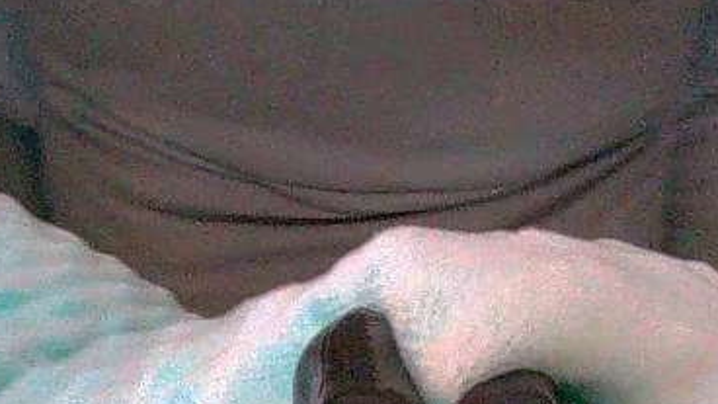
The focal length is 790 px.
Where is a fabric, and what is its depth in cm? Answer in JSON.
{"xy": [291, 36], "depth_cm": 51.6}
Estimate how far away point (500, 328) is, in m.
0.091
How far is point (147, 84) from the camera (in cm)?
56.0
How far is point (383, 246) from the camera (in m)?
0.107
